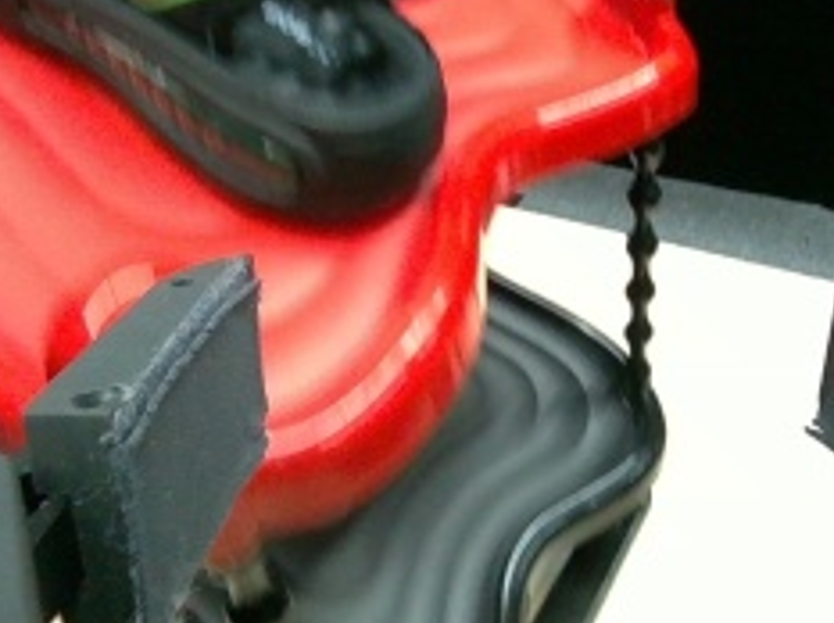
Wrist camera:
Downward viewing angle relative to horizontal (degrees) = 40
